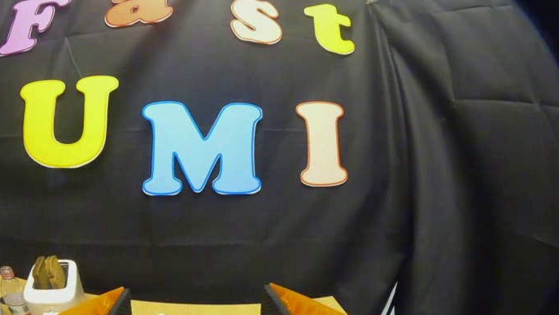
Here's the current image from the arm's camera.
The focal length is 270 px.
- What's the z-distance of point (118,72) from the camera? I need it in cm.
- roughly 64.4 centimetres
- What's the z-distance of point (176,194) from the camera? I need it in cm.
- roughly 70.6 centimetres
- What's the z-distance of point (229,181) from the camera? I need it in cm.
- roughly 76.4 centimetres
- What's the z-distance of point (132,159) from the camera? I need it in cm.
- roughly 66.0 centimetres
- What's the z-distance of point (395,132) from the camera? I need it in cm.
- roughly 97.5 centimetres
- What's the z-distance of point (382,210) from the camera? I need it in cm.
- roughly 93.2 centimetres
